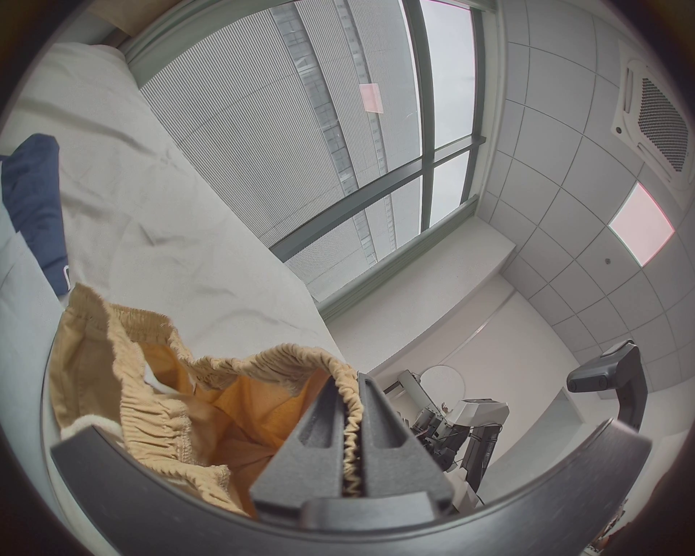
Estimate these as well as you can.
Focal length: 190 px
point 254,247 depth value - 0.92 meters.
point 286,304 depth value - 0.85 meters.
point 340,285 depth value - 2.08 meters.
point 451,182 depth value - 1.95 meters.
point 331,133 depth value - 1.02 meters.
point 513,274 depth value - 2.35 meters.
